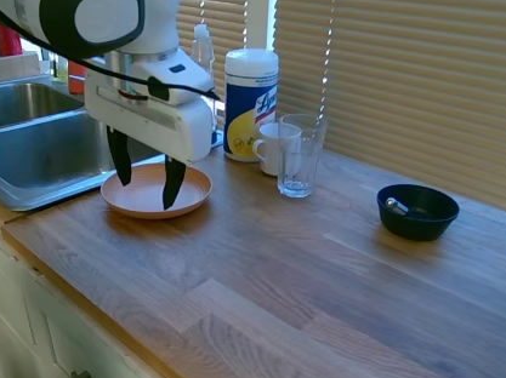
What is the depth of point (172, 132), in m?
0.57
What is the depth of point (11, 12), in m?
0.47
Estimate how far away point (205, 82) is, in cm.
54.7
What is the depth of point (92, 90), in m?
0.63
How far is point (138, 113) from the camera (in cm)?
59.7
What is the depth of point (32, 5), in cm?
43.5
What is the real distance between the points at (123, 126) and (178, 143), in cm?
9.9
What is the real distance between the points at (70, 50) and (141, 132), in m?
0.17
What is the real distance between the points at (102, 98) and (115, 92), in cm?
2.9
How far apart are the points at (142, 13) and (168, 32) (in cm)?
5.6
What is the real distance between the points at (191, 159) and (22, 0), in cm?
23.8
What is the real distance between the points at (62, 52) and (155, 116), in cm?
15.0
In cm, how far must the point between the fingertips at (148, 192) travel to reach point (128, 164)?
5.0
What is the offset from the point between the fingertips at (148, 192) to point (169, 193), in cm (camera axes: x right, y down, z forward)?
3.5, 0.5, -4.8
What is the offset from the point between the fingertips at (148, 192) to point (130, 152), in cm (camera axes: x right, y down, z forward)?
-2.5, -5.7, -0.9
